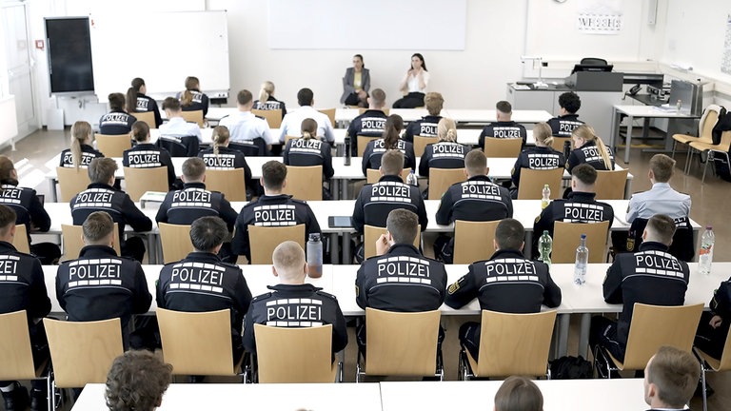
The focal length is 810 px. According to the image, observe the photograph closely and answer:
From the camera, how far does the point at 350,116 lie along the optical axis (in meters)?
10.2

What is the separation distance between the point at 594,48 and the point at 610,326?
9.10m

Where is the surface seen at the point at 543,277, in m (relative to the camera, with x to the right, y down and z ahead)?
(0.95, 0.39, 4.32)

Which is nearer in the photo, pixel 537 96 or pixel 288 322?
pixel 288 322

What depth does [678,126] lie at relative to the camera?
37.4 feet

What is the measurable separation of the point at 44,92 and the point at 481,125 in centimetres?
673

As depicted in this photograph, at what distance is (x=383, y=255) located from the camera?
4309 millimetres

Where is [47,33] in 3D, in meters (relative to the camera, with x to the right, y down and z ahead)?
(-4.55, -2.45, 11.52)

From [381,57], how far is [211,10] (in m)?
2.75

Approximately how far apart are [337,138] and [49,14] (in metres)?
5.78

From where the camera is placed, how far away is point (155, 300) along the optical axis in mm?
4500

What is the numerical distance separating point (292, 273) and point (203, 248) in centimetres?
59

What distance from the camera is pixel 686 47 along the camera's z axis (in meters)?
12.0

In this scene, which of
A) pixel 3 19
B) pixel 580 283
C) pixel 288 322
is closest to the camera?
pixel 288 322

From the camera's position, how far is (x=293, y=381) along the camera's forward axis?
391 cm

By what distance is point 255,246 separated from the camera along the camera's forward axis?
5.39m

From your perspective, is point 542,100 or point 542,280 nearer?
point 542,280

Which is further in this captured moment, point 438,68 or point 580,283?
point 438,68

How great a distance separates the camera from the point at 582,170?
5473mm

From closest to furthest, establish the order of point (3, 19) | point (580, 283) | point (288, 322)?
point (288, 322) < point (580, 283) < point (3, 19)

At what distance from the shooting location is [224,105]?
13.0 m

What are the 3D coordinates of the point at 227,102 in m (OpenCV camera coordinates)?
(-2.22, -1.67, 13.02)

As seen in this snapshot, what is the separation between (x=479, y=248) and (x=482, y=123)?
226 inches
